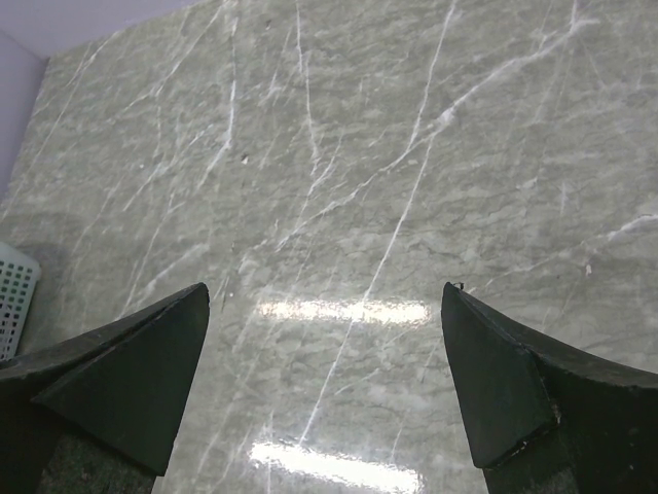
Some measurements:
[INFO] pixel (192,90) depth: 55.6cm.
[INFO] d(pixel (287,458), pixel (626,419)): 35.4cm.
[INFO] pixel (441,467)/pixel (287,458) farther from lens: Pixel (287,458).
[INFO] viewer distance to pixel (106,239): 53.9cm.
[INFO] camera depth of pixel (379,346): 35.1cm.
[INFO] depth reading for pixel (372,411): 33.8cm.
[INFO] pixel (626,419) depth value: 5.3cm.
